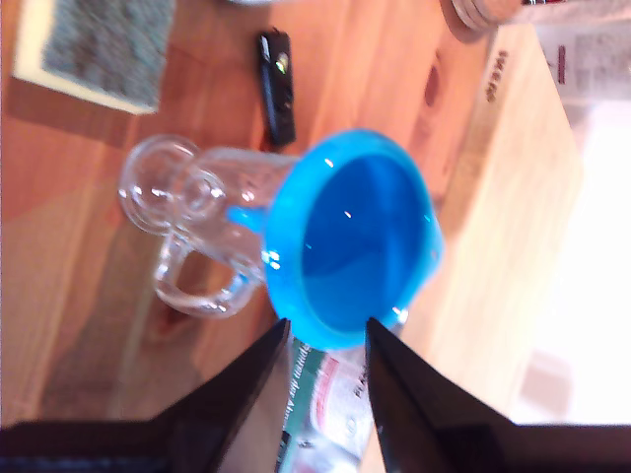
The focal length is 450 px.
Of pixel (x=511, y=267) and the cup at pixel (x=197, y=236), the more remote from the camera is pixel (x=511, y=267).
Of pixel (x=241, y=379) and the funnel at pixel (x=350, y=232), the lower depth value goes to pixel (x=241, y=379).
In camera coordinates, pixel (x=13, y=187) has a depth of 7.7 in.
